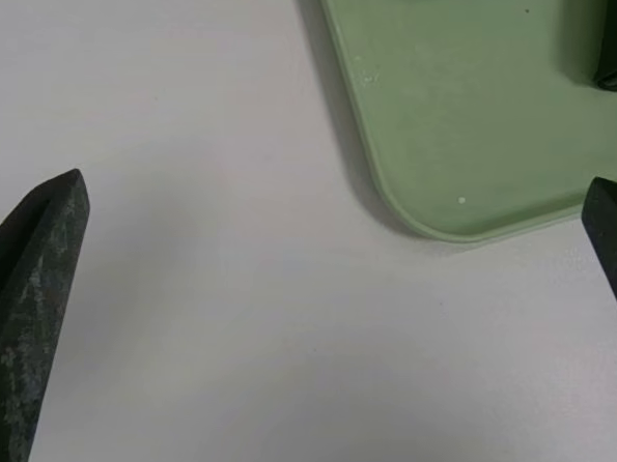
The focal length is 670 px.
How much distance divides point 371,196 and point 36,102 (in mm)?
132

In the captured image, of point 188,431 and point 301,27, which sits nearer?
point 188,431

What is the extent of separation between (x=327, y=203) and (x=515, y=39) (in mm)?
106

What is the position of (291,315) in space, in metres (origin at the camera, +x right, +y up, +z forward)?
(-0.007, -0.032, 0.252)

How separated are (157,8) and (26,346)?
0.193 metres

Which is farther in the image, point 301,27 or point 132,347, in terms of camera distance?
point 301,27

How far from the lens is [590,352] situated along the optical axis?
0.273 m

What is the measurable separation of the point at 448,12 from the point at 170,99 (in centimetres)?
11.9

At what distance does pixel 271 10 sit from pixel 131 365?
146 millimetres

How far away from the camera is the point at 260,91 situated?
0.850 feet

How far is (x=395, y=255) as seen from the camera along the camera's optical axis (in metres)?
0.262

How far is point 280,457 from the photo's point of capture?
0.246 m

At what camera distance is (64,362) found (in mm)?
236

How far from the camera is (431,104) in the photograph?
268 mm

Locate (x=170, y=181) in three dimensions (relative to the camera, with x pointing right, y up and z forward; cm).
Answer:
(-5.2, 1.9, 24.9)

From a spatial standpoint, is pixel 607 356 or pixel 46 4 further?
pixel 607 356

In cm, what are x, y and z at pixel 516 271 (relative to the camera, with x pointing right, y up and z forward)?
(8.3, -1.6, 27.1)

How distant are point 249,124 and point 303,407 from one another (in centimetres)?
10.9

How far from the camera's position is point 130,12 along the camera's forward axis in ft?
0.830

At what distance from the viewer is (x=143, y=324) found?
0.242m

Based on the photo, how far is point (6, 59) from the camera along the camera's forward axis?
0.796 feet
